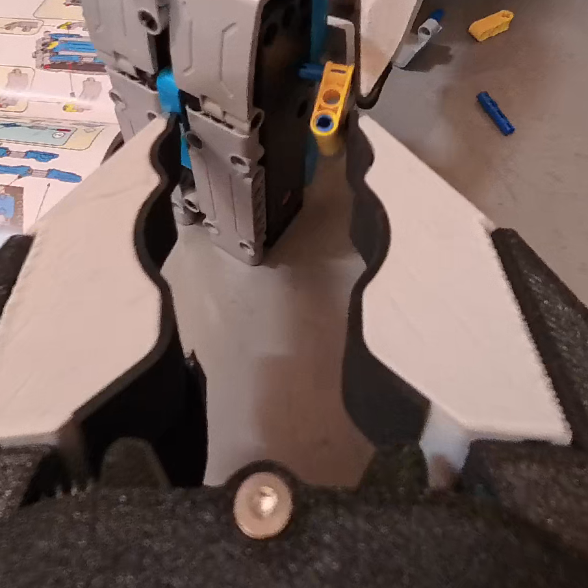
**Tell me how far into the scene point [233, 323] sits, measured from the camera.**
0.192 meters.

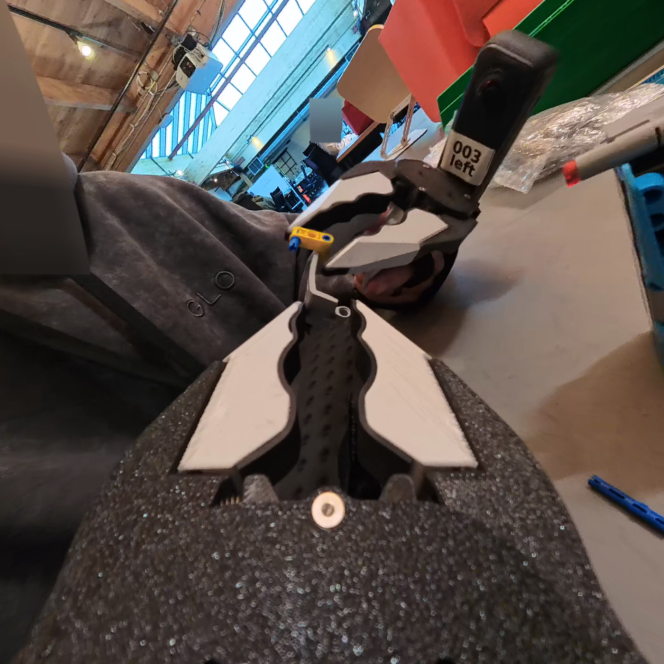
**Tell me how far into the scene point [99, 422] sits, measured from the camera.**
0.205 meters.

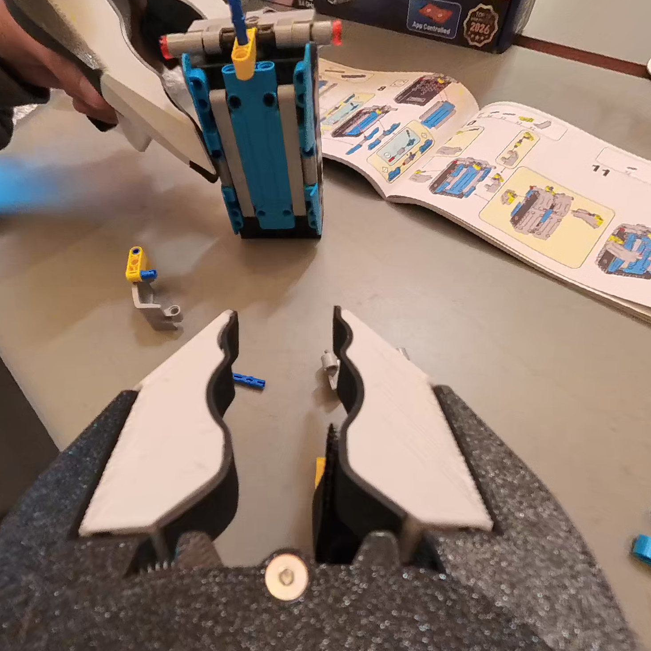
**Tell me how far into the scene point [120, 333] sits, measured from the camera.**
0.211 meters.

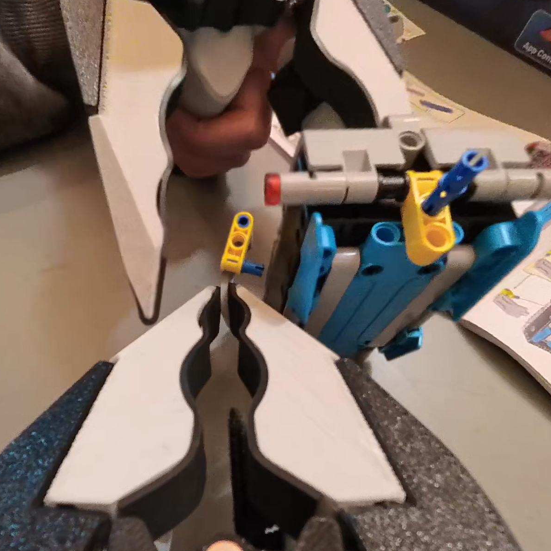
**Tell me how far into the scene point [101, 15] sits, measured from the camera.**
0.120 meters.

